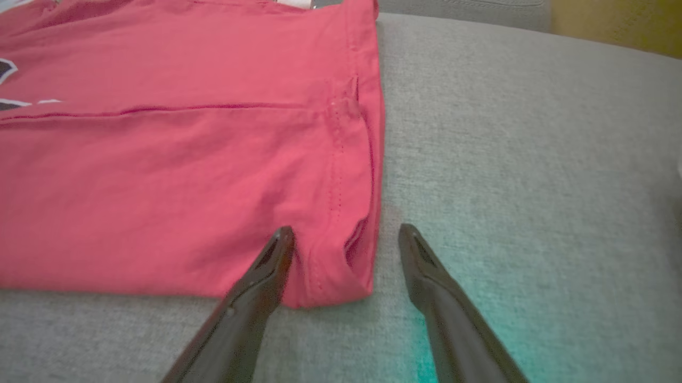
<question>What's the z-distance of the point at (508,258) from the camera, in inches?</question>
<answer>Looks like 3.9 inches.</answer>
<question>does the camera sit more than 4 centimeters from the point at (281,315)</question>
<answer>Yes</answer>
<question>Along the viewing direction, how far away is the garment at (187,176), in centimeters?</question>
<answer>Maybe 10.9 centimeters.</answer>
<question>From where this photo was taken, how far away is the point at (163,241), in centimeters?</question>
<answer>Depth: 9.6 centimeters.</answer>
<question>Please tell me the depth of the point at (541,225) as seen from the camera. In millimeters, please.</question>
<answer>Depth: 107 millimeters.</answer>
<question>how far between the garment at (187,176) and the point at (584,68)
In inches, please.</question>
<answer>They're about 10.2 inches apart.</answer>
